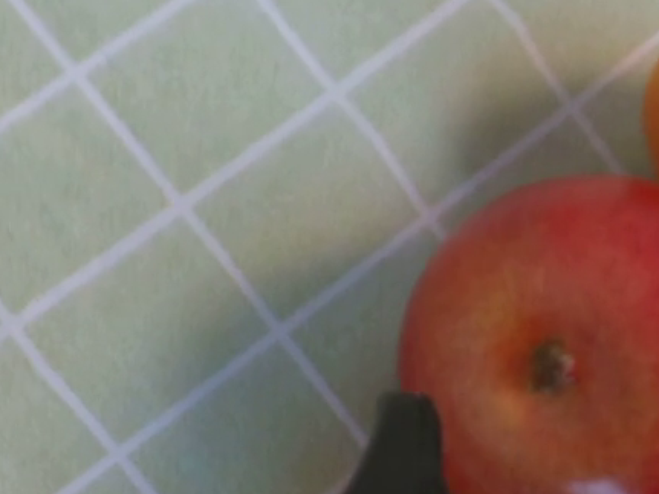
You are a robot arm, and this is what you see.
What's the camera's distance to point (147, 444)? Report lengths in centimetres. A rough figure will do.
approximately 22 centimetres
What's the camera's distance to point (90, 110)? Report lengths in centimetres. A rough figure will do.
approximately 23 centimetres
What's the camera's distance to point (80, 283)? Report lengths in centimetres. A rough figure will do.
approximately 22 centimetres
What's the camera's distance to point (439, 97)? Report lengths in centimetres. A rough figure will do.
approximately 24 centimetres
